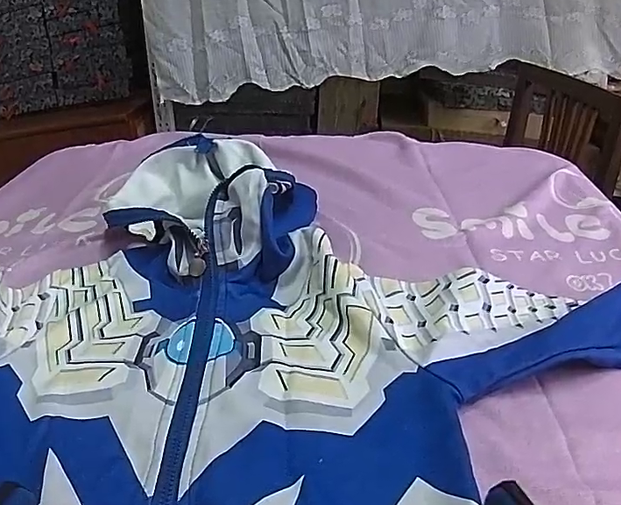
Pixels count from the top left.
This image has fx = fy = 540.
Q: What's the camera's distance to the spot at pixel (37, 493)?
1: 254 millimetres 2: 535 millimetres
A: 1
Q: What's the camera's distance to the spot at pixel (40, 202)?
1: 437 millimetres 2: 670 millimetres 3: 1028 millimetres 4: 1578 millimetres
A: 2
Q: What's the camera's distance to the spot at pixel (178, 93)?
1: 773 millimetres 2: 2276 millimetres 3: 1326 millimetres
A: 3
Q: What's the camera's distance to the spot at pixel (213, 386)?
1: 145 millimetres 2: 353 millimetres 3: 226 millimetres 4: 549 millimetres
A: 2
Q: What's the camera's distance to the spot at pixel (540, 209)?
1: 1982 millimetres 2: 357 millimetres 3: 632 millimetres 4: 1119 millimetres
A: 3
Q: What's the camera's distance to the spot at pixel (286, 46)?
1: 1263 millimetres 2: 5078 millimetres 3: 10184 millimetres 4: 2532 millimetres
A: 1
